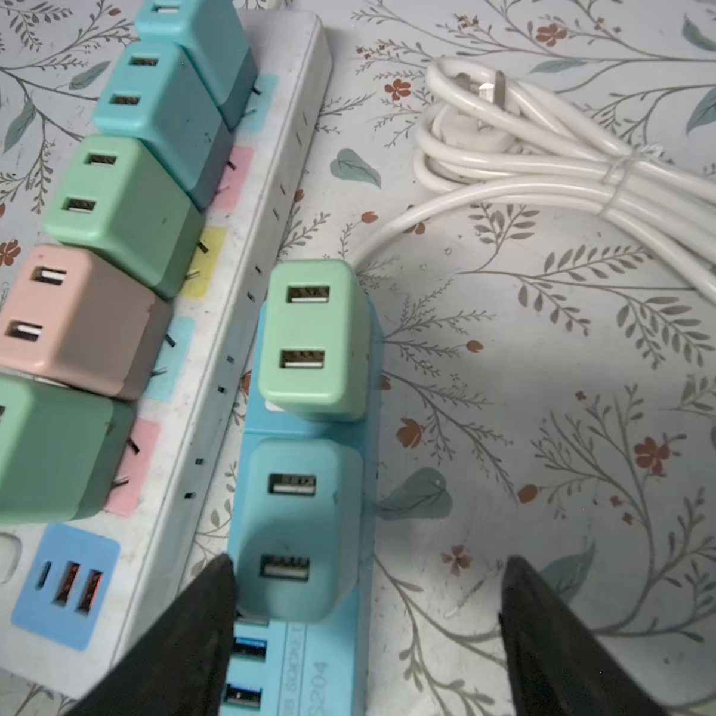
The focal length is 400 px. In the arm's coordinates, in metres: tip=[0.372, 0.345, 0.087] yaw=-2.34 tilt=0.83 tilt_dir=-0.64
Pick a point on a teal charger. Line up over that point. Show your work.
Teal charger: at (302, 526)
Where the gripper would land: (389, 547)
Offset right in the image: about -0.016 m
Offset up in the image: about 0.011 m
Image right, in the arm's axes = (cos(yaw), sin(yaw)) = (cos(-2.34), sin(-2.34)) = (-0.696, -0.718)
Image up, in the arm's axes = (-sin(yaw), cos(yaw)) = (0.718, -0.696)
Move = offset right * image right + offset up * image up = -0.016 * (-0.696, -0.718) + 0.011 * (0.718, -0.696) = (0.019, 0.004) m
New position = tip + move = (0.372, 0.345) + (0.019, 0.004) = (0.391, 0.349) m
Distance to move = sqrt(0.019^2 + 0.004^2) = 0.019 m
Lined up before the move (within 0.02 m)? 0.019 < 0.02, so yes
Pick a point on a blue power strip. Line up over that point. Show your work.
Blue power strip: at (332, 669)
Where the gripper would land: (389, 547)
Offset right in the image: about -0.017 m
Offset up in the image: about -0.032 m
Image right, in the arm's axes = (cos(yaw), sin(yaw)) = (cos(-2.34), sin(-2.34)) = (-0.696, -0.718)
Image up, in the arm's axes = (-sin(yaw), cos(yaw)) = (0.718, -0.696)
Move = offset right * image right + offset up * image up = -0.017 * (-0.696, -0.718) + (-0.032) * (0.718, -0.696) = (-0.011, 0.034) m
New position = tip + move = (0.372, 0.345) + (-0.011, 0.034) = (0.361, 0.379) m
Distance to move = sqrt((-0.011)^2 + 0.034^2) = 0.036 m
Lined up before the move (within 0.02 m)? 0.036 >= 0.02, so no
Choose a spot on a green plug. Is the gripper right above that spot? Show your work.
Green plug: at (314, 341)
Where the gripper would land: (389, 547)
Offset right in the image: about -0.014 m
Offset up in the image: about 0.055 m
Image right, in the arm's axes = (cos(yaw), sin(yaw)) = (cos(-2.34), sin(-2.34)) = (-0.696, -0.718)
Image up, in the arm's axes = (-sin(yaw), cos(yaw)) = (0.718, -0.696)
Move = offset right * image right + offset up * image up = -0.014 * (-0.696, -0.718) + 0.055 * (0.718, -0.696) = (0.049, -0.028) m
New position = tip + move = (0.372, 0.345) + (0.049, -0.028) = (0.421, 0.317) m
Distance to move = sqrt(0.049^2 + (-0.028)^2) = 0.056 m
Lined up (within 0.02 m)? 0.056 >= 0.02, so no
